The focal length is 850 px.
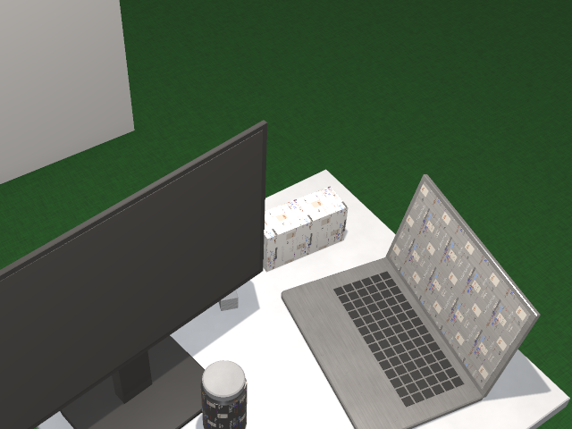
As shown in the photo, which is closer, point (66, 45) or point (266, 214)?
point (266, 214)

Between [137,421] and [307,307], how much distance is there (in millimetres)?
359

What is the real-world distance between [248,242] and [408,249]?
0.341 meters

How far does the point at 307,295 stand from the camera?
1.527 meters

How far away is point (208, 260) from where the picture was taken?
1281mm

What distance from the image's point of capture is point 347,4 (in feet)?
11.759

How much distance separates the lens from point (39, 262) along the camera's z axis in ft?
3.335

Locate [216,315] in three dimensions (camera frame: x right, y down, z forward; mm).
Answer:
(-122, 177, 1504)

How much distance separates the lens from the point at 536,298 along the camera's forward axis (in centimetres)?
252.1

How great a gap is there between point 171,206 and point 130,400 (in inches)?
15.54

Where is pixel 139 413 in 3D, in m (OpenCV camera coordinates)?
(-0.231, 0.315, 1.352)

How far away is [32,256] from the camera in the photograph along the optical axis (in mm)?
1004

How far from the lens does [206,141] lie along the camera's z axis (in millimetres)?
2950

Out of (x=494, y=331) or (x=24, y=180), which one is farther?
(x=24, y=180)

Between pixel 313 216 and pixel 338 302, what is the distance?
16.2cm

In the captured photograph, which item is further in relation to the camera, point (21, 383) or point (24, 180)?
point (24, 180)

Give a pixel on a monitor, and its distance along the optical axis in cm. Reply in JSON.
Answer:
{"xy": [131, 297], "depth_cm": 119.2}

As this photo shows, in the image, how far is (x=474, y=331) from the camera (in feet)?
4.583

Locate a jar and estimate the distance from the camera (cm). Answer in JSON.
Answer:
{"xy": [223, 396], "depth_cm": 124.1}
